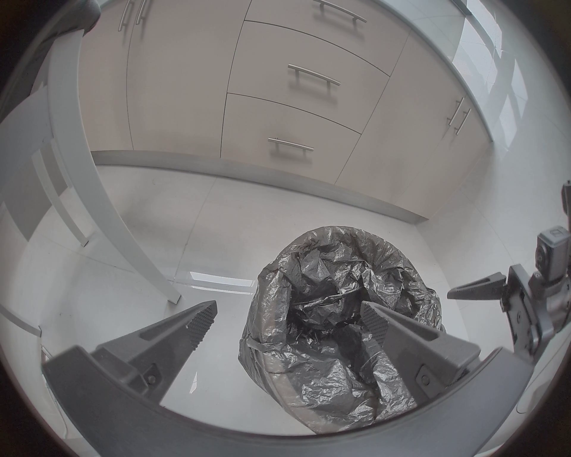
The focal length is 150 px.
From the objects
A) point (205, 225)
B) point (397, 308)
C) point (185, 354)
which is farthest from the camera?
point (205, 225)

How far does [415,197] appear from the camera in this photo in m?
0.671

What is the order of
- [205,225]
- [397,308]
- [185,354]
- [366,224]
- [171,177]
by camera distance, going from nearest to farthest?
[185,354] < [397,308] < [205,225] < [171,177] < [366,224]

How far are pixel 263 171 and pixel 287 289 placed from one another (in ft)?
1.863

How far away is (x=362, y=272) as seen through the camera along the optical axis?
0.202m

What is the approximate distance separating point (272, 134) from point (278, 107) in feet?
0.294

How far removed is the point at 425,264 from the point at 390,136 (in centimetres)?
70.3

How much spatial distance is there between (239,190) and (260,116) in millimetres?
287

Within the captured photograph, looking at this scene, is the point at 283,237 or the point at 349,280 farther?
the point at 283,237

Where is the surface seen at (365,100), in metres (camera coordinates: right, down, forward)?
(0.253, -0.410, 0.361)

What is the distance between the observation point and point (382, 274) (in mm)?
195

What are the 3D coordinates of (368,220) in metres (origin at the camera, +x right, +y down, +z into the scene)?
(0.426, -0.049, 0.736)

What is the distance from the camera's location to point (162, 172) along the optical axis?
1.753 feet

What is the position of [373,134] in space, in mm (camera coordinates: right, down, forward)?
(313, -338, 450)

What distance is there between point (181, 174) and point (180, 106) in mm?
291

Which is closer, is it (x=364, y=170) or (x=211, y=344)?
(x=211, y=344)

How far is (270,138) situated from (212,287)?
462 mm

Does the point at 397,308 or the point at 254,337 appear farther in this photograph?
the point at 397,308

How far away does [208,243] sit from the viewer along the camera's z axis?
1.330 feet

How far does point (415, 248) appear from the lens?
72.9cm

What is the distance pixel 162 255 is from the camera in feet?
1.105

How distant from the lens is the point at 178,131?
15.74 inches

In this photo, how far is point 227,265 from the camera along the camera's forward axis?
0.380 meters
